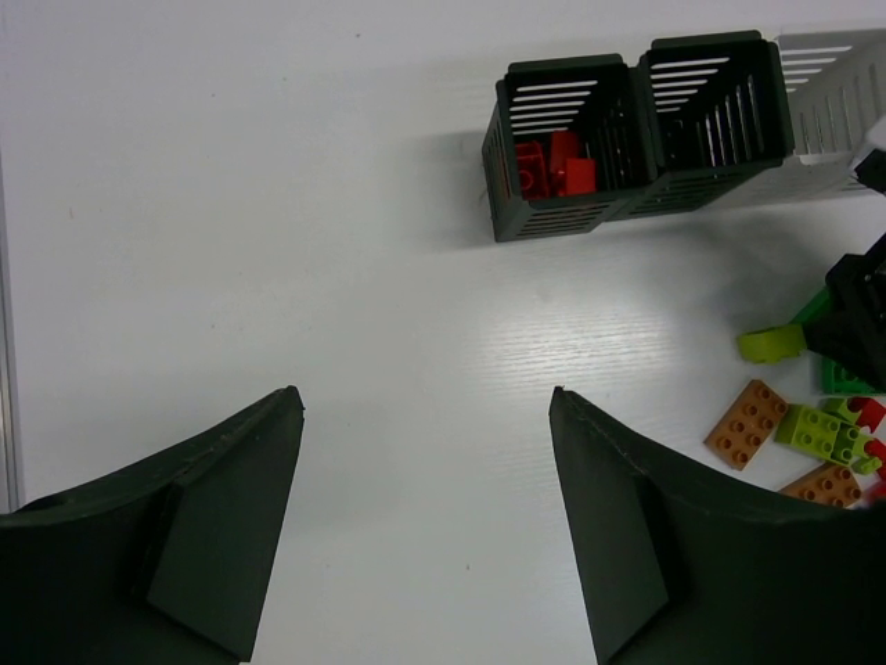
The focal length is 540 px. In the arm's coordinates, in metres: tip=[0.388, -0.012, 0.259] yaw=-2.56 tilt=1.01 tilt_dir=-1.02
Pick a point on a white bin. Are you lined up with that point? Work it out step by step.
White bin: at (831, 90)
Going straight down, the gripper lands at: (421, 406)
Error right in the picture ≈ 0.288 m
Error up in the picture ≈ 0.218 m
Picture right, in the arm's axes = (cos(yaw), sin(yaw)) = (cos(-2.56), sin(-2.56)) = (-0.836, -0.549)
Picture up, in the arm's axes = (-sin(yaw), cos(yaw)) = (0.549, -0.836)
Move = error right * picture right + error up * picture up = 0.288 * (-0.836, -0.549) + 0.218 * (0.549, -0.836) = (-0.121, -0.340) m
New position = tip + move = (0.388, -0.012) + (-0.121, -0.340) = (0.267, -0.352) m
Length of the move = sqrt((-0.121)^2 + (-0.340)^2) = 0.361 m
Lined up (within 0.02 m)? 0.361 >= 0.02, so no
